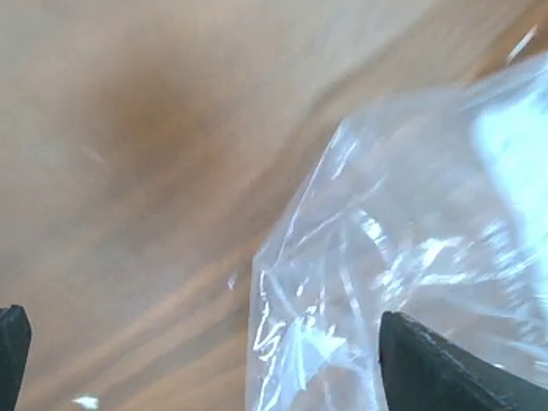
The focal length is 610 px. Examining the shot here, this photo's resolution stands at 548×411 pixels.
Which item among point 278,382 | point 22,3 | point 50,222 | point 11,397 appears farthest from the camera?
point 278,382

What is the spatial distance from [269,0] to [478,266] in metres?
0.144

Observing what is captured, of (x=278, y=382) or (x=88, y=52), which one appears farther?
(x=278, y=382)

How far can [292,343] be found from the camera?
269mm

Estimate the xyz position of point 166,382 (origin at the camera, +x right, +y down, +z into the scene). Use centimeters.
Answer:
(-4.8, 7.8, 26.5)

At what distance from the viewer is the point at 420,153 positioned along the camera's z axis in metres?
0.256

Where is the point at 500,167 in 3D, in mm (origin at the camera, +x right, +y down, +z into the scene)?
(94, -16, 261)

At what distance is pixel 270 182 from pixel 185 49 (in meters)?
0.062

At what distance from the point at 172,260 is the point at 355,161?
0.280 feet

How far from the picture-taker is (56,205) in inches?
9.29

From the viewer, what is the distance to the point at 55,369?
0.835 feet

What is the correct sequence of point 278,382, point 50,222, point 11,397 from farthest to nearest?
1. point 278,382
2. point 50,222
3. point 11,397

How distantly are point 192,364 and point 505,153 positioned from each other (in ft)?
0.527

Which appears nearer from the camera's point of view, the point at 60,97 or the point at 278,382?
the point at 60,97

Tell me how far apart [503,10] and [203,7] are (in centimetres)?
11.8

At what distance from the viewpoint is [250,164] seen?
245 millimetres

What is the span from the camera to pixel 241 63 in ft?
0.768

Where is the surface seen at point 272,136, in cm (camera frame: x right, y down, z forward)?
(-0.1, -2.7, 24.4)

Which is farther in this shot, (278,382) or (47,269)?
(278,382)

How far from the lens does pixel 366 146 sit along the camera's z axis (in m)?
0.252

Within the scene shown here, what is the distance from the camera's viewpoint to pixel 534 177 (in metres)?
0.264

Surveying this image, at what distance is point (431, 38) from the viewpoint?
0.245m

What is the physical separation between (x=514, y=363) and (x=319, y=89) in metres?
0.155
